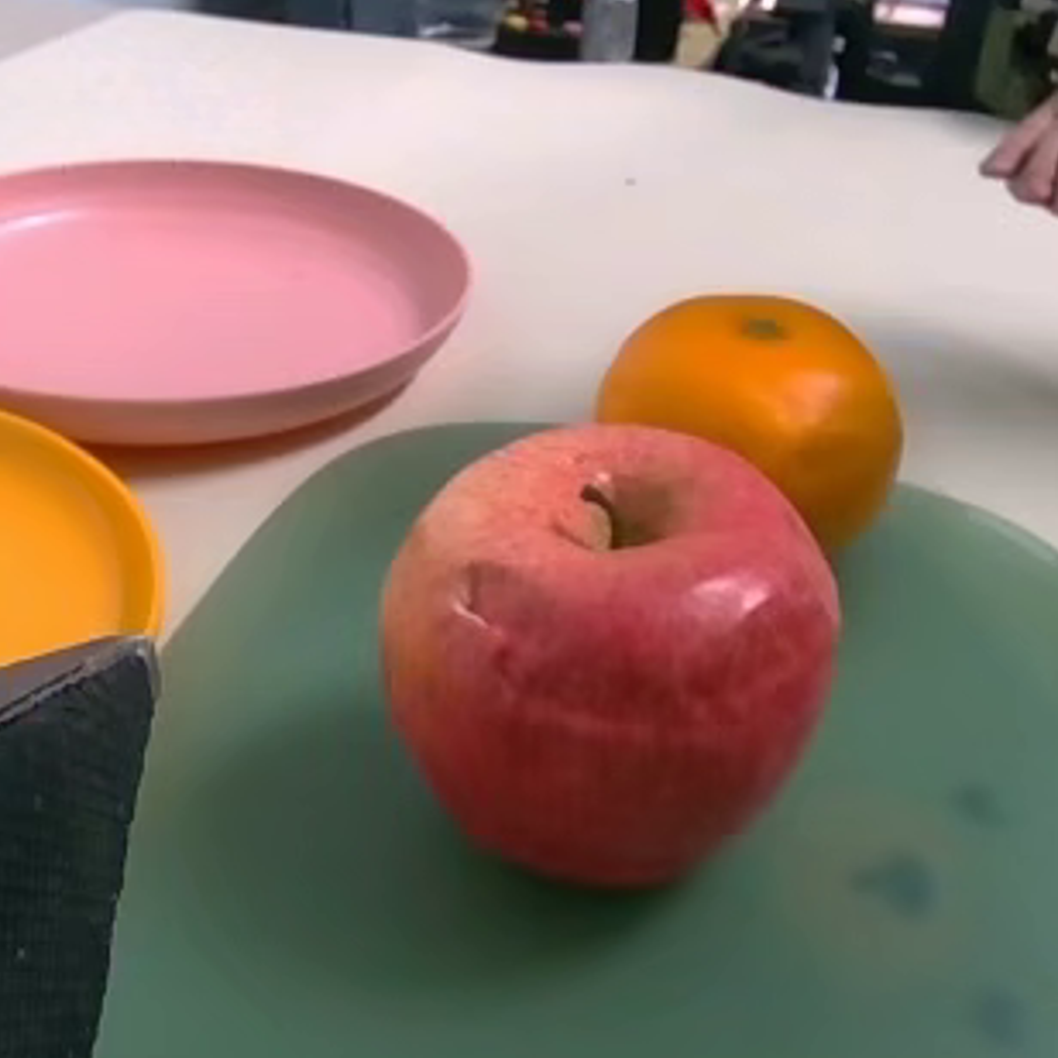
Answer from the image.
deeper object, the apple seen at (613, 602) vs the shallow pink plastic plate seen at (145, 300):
shallow pink plastic plate
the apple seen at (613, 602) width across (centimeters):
7
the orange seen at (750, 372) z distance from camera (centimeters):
30
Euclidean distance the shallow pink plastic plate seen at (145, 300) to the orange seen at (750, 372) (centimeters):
22
